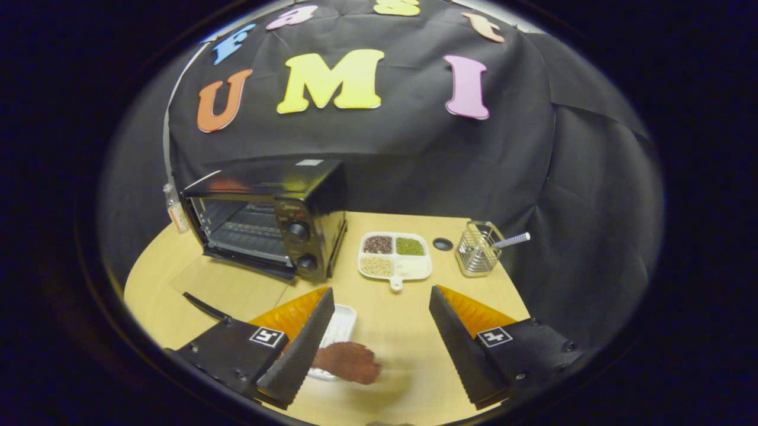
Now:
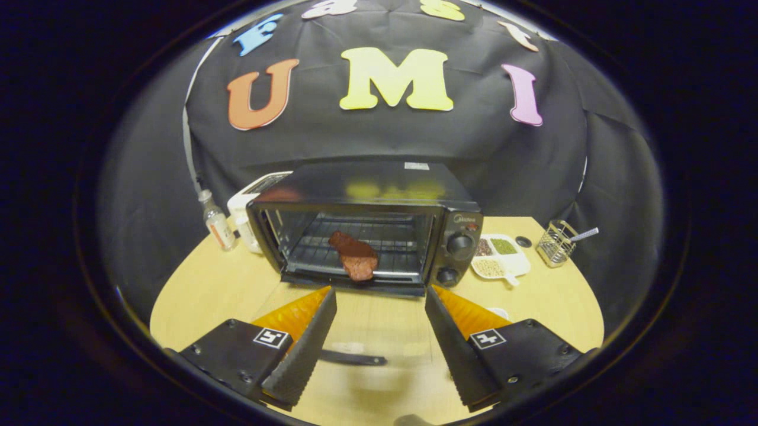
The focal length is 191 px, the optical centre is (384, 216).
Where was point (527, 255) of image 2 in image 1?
[436, 259]
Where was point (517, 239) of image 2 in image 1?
[436, 241]
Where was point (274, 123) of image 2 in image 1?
[228, 127]
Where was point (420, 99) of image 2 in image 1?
[347, 98]
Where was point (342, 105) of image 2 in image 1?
[278, 110]
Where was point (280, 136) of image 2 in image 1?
[233, 138]
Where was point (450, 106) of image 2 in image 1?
[377, 104]
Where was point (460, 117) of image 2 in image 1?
[388, 113]
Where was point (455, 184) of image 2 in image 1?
[319, 177]
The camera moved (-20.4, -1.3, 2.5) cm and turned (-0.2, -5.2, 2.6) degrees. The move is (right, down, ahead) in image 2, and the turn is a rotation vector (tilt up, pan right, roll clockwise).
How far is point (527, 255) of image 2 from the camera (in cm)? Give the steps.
Same point in image 1: (436, 259)
Lens distortion: too large to triangulate
Estimated depth ~ 38.4 cm
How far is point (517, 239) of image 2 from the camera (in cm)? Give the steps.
Same point in image 1: (436, 241)
Lens distortion: too large to triangulate
Estimated depth ~ 44.1 cm
